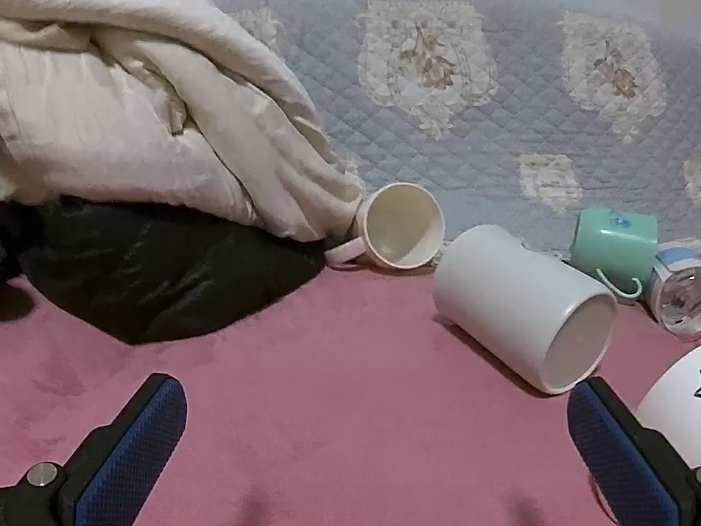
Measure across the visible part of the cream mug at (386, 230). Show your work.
Real span ≈ 8.1 cm
Endpoints: (383, 268), (390, 184)
Span in the image = √((390 - 383)² + (268 - 184)²) = 84 px
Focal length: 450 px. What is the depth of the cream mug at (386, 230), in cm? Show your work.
Distance from the camera = focal length × real span / span in the image = 450 × 8.1 / 84 = 43.4 cm
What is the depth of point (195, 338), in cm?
30.3
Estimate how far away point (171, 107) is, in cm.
32.4
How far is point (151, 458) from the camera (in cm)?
8.6
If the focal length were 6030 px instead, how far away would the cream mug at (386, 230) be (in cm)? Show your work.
Distance from the camera = focal length × real span / span in the image = 6030 × 8.1 / 84 = 581.5 cm
